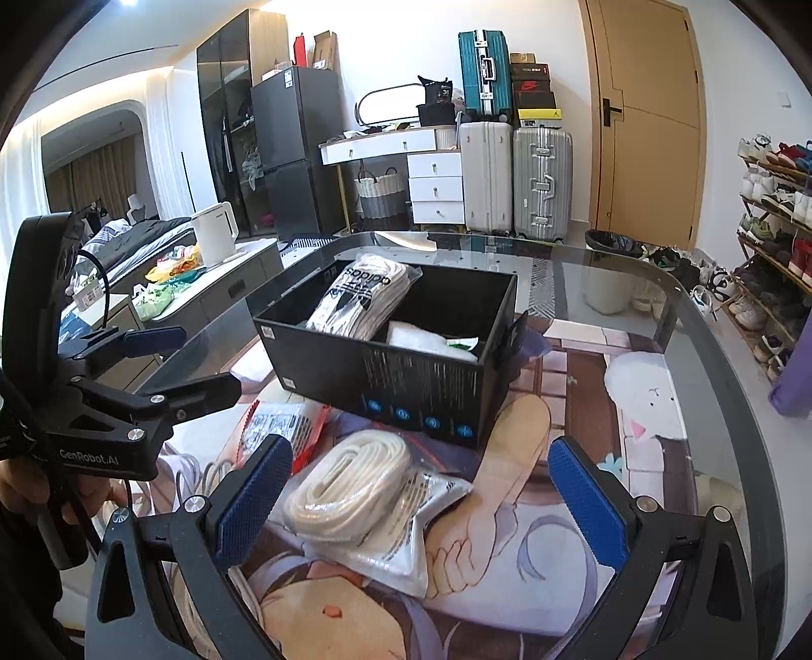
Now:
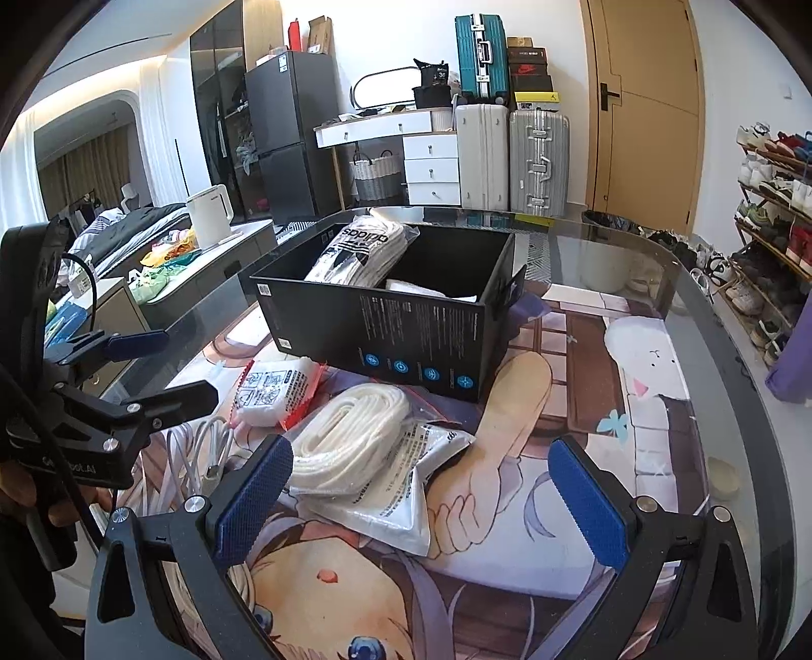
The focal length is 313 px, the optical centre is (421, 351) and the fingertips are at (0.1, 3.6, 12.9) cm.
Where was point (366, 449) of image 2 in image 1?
[368, 500]
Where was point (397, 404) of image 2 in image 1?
[398, 455]
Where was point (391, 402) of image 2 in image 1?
[392, 453]
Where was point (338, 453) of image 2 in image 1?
[341, 504]
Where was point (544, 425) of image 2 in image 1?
[541, 471]
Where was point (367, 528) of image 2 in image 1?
[369, 570]
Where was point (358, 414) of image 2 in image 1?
[361, 464]
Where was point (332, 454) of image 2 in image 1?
[336, 505]
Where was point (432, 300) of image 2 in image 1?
[432, 358]
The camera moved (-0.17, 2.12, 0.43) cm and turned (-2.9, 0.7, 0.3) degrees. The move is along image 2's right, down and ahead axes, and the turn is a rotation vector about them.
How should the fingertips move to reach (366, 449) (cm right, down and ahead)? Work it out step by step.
In image 1: (368, 500)
Lens distortion: too large to triangulate
Depth by eye ≈ 14.2 cm
Right of the camera ≈ -2.6 cm
Down from the camera ≈ 4.6 cm
Offset = (right, down, depth) - fingertips = (-2.6, 4.6, 14.2) - (0.1, 3.6, 12.9) = (-2.7, 1.0, 1.3) cm
Would the fingertips close on that exact spot? maybe
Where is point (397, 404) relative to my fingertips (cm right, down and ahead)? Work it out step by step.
In image 1: (398, 455)
Lens distortion: too large to triangulate
Depth by eye ≈ 16.5 cm
Right of the camera = (x - centre x) × depth / focal length = (397 - 421) × 16.5 / 313 = -1.3 cm
Down from the camera = (y - centre y) × depth / focal length = (404 - 351) × 16.5 / 313 = 2.8 cm
Offset = (right, down, depth) - fingertips = (-1.3, 2.8, 16.5) - (0.1, 3.6, 12.9) = (-1.4, -0.8, 3.6) cm
Would the fingertips close on that exact spot? no
